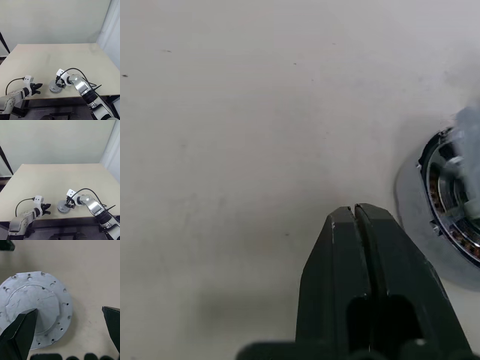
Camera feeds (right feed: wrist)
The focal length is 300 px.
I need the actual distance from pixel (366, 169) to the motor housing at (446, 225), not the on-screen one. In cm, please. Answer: 5.6
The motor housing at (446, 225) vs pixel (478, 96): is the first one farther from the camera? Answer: no
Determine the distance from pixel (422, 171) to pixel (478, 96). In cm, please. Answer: 14.4
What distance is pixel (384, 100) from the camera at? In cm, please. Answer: 19.9
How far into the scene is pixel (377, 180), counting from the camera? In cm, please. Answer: 16.8
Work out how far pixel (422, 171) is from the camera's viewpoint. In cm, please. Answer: 14.0
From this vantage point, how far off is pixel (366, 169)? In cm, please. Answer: 16.9
